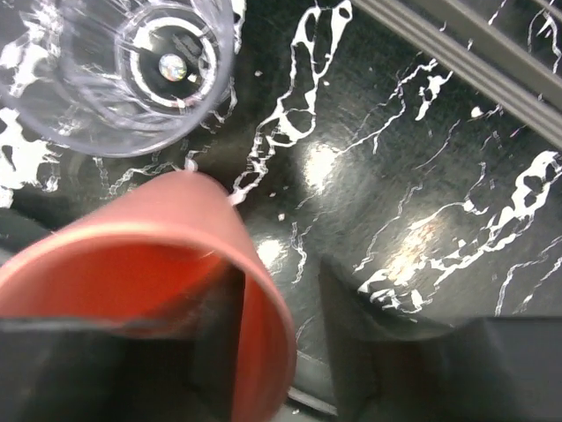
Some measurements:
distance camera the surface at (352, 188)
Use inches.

It's about 8.5 inches away.

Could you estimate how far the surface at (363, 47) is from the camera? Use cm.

The camera is 19.5 centimetres from the surface at (363, 47).

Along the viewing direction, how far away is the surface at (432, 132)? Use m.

0.208 metres or so.

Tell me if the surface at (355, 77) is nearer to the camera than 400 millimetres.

Yes.

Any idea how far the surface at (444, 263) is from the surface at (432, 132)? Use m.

I'd say 0.087 metres.

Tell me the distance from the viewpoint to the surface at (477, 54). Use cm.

Around 19.7 centimetres.

